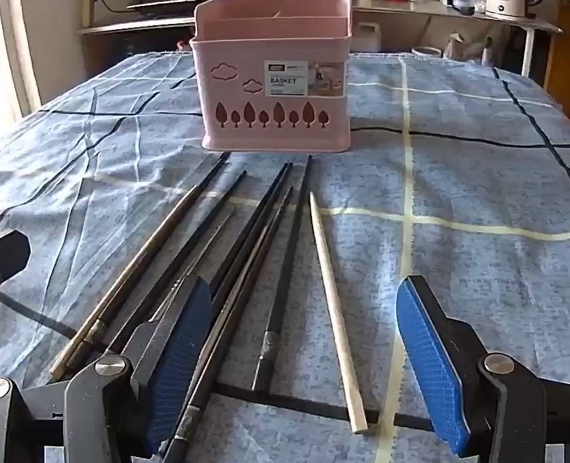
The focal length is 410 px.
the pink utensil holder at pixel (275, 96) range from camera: 358 mm
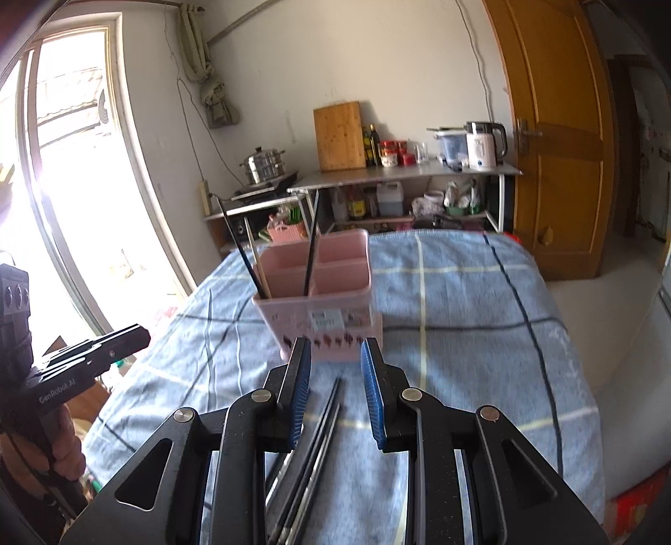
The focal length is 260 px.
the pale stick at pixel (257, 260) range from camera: 331 mm
